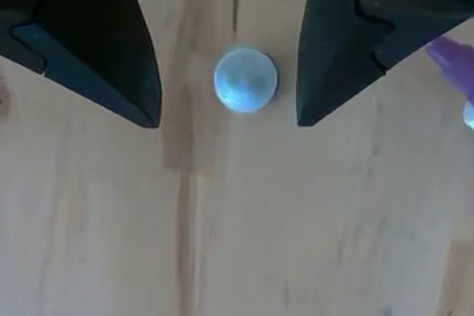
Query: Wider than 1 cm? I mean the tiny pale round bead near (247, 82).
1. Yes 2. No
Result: 1. Yes
